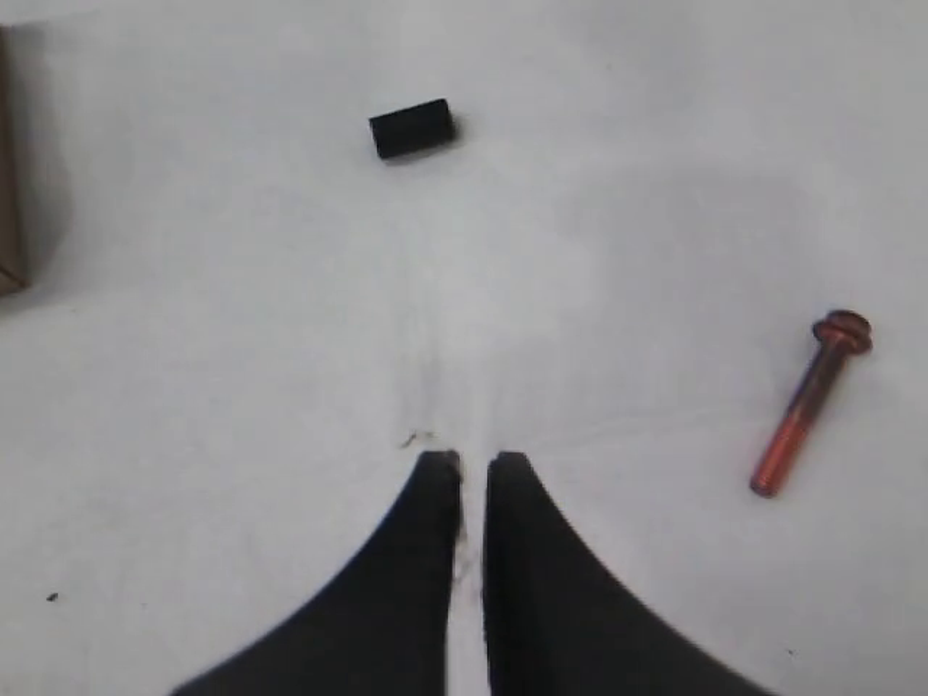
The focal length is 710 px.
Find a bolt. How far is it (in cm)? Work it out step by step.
Pixel: (811, 403)
Edges: (749, 480), (856, 313)
Span in pixels = sqrt((856 - 749)^2 + (480 - 313)^2) = 198 px
Physical span ≈ 7.3 cm
Depth = focal length * physical span / span in pixels = 710 * 7.3 / 198 = 26.2 cm
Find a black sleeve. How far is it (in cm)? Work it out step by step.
Pixel: (412, 128)
Edges: (373, 141), (454, 119)
Span in pixels = sqrt((454 - 373)^2 + (141 - 119)^2) = 84 px
Physical span ≈ 3.5 cm
Depth = focal length * physical span / span in pixels = 710 * 3.5 / 84 = 29.6 cm
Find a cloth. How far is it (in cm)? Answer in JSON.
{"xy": [219, 290], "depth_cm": 28.3}
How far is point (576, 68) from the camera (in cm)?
32.0
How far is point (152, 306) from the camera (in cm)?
28.1
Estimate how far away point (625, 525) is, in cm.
24.6
